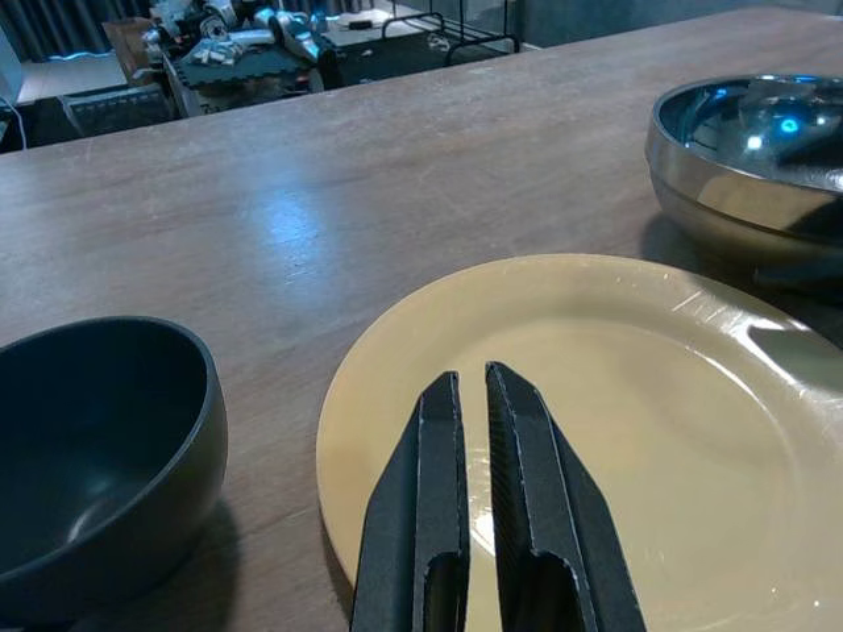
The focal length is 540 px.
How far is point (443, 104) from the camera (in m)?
0.524
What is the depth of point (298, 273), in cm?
30.6
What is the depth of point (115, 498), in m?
0.192
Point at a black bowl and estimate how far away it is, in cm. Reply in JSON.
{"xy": [92, 454], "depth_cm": 19.1}
